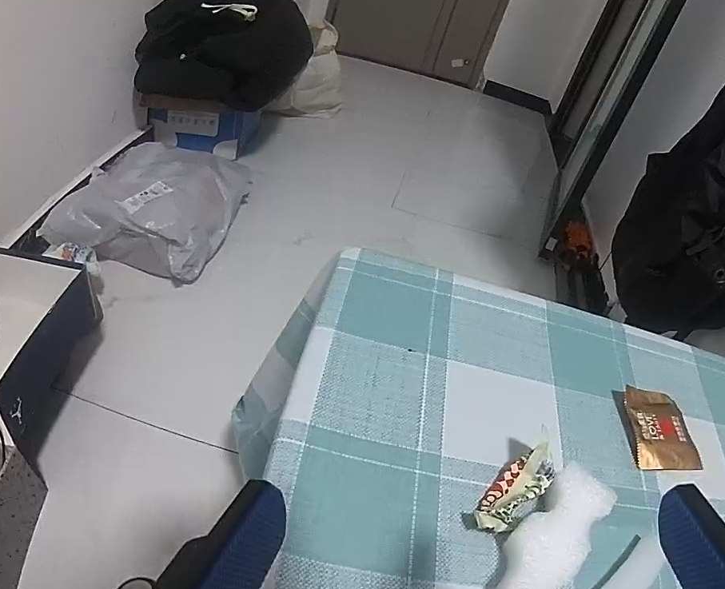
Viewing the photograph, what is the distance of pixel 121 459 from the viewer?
0.62m

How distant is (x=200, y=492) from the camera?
615mm

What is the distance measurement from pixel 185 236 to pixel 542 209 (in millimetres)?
1031

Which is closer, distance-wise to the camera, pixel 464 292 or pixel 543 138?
pixel 464 292

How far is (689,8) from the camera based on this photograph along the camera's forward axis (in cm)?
79.5

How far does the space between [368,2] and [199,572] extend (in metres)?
2.56

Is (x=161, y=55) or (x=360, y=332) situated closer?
(x=360, y=332)

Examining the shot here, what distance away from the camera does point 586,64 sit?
1.81 metres

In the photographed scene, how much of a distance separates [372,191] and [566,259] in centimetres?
52.5

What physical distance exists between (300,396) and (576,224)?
1.12 m

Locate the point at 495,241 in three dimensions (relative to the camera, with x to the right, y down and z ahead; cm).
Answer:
(33.1, -13.7, 121.1)

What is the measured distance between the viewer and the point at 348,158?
4.628 ft

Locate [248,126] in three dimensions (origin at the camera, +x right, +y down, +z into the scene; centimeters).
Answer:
(-33.0, -46.4, 129.2)

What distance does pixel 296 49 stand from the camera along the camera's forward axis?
1.13 meters

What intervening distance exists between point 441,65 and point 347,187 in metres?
1.39

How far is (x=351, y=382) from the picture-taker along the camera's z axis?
270 millimetres

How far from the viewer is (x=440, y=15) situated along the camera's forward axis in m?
2.12

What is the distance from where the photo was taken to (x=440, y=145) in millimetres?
1619

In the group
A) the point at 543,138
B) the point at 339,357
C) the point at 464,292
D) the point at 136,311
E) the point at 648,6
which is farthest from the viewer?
the point at 543,138

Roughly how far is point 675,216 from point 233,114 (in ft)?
3.47

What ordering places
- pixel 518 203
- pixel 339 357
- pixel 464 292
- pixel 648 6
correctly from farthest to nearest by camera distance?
pixel 518 203
pixel 648 6
pixel 464 292
pixel 339 357

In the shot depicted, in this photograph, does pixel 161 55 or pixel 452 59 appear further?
pixel 452 59

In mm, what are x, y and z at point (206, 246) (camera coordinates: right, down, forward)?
(-303, -96, 917)
